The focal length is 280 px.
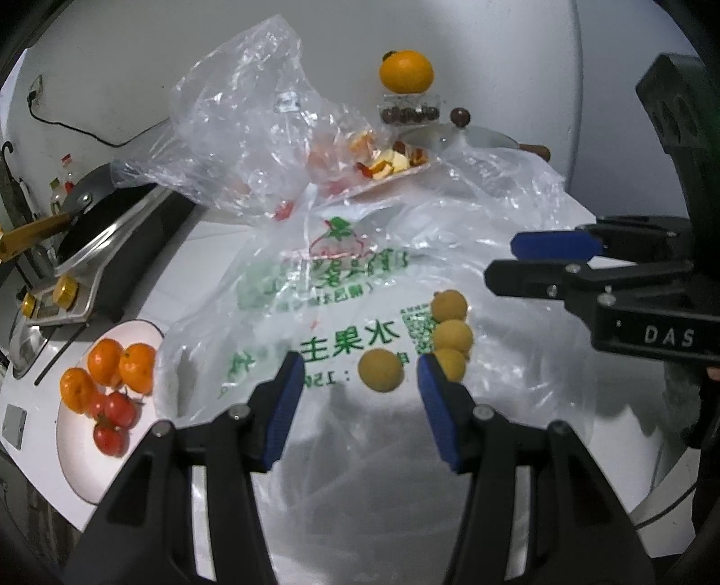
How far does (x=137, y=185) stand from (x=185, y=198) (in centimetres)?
9.6

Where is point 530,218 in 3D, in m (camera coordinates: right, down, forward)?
(0.129, -0.054, 0.174)

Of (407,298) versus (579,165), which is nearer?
(407,298)

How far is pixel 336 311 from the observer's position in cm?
21.8

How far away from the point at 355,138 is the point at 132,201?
14.15 inches

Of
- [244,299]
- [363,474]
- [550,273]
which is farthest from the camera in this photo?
[244,299]

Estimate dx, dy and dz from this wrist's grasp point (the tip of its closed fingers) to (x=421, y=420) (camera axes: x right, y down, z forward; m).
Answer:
(0.037, 0.041, 0.015)

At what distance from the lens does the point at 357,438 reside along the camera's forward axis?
0.469 feet

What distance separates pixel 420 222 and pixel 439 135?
182mm

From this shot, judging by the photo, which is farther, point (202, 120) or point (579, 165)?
point (579, 165)

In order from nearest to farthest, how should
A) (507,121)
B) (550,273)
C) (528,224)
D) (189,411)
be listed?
(550,273) < (189,411) < (528,224) < (507,121)

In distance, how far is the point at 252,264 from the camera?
0.224 metres

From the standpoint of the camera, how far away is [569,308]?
0.088 meters

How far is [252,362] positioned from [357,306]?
0.093 metres

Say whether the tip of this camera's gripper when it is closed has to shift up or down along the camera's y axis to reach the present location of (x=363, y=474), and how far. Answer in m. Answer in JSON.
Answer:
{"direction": "down", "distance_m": 0.065}

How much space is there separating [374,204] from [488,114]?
1.790 feet

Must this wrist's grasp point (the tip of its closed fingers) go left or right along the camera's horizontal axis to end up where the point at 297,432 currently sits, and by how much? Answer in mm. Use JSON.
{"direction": "left", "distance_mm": 37}

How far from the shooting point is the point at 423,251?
0.757ft

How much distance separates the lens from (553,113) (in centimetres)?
49.0

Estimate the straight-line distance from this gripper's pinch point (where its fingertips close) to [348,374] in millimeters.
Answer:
51

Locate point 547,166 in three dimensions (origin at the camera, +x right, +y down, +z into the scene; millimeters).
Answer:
(146, -96, 161)

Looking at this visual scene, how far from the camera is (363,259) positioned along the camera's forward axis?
23.7 centimetres

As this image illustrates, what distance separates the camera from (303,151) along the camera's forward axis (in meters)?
0.293

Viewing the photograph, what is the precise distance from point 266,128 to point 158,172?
0.643 ft

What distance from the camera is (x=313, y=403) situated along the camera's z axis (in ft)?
0.537

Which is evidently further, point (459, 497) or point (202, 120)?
point (202, 120)

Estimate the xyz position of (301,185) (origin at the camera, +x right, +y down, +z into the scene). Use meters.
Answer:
(-0.067, -0.122, 0.301)
